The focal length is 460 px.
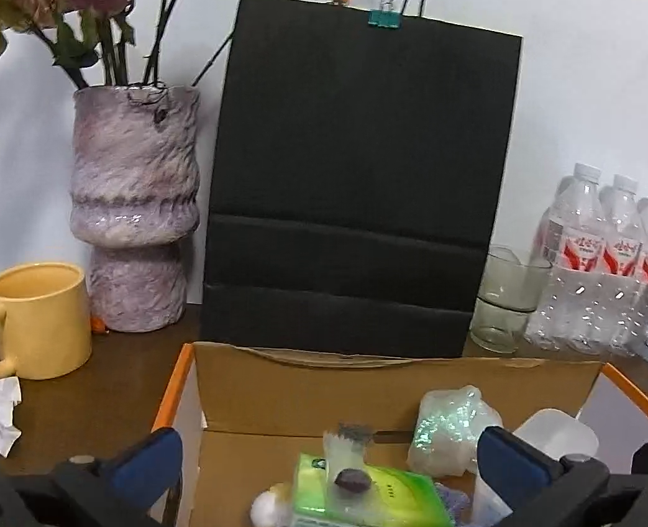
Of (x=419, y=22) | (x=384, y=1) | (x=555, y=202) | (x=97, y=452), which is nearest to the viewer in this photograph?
(x=97, y=452)

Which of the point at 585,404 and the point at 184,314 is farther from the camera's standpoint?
the point at 184,314

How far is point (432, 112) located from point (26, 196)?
48.9 cm

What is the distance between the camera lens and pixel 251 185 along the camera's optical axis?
39.3 cm

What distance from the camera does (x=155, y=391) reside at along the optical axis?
1.152 feet

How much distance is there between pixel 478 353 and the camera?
485mm

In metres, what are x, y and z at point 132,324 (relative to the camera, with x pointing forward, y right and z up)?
(0.433, -0.191, -0.057)

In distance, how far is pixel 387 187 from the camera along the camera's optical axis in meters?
0.40

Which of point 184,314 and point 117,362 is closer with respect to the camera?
point 117,362

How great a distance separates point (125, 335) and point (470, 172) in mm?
361

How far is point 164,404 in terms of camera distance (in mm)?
222

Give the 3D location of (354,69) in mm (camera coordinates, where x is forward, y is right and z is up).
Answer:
(373, 25, 166)

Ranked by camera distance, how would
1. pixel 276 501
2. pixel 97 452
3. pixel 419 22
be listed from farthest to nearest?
pixel 419 22
pixel 97 452
pixel 276 501

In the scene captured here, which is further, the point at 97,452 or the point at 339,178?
the point at 339,178

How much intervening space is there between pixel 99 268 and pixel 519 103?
48.5 cm

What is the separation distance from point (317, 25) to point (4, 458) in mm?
415

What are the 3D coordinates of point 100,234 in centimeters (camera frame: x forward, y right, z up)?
(38.7, -20.1, 3.0)

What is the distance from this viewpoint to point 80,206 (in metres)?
0.39

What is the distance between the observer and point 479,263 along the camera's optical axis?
0.41 metres

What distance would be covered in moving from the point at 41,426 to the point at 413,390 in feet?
0.91

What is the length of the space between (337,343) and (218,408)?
0.15m

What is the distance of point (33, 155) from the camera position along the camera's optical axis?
19.29 inches

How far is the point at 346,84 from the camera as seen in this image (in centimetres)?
37.6
